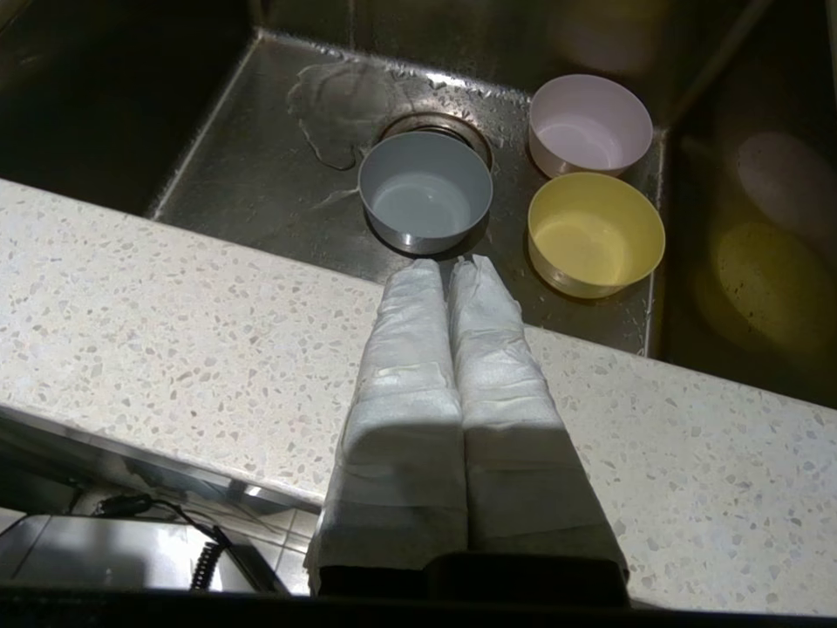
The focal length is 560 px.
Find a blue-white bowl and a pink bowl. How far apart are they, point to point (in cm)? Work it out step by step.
Blue-white bowl: at (425, 190), depth: about 46.8 cm
Pink bowl: at (590, 122), depth: about 47.9 cm
Difference across the image: about 15.4 cm
Depth difference = 47.9 - 46.8 = 1.1 cm
Total distance = sqrt(difference across the image^2 + depth difference^2) = sqrt(15.4^2 + 1.1^2) = 15.4 cm
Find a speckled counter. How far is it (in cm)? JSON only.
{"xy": [89, 296], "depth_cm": 23.7}
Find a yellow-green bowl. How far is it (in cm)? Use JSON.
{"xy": [595, 231], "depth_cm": 43.1}
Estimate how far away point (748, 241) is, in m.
0.350
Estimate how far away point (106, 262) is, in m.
0.246
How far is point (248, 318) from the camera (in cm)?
23.6
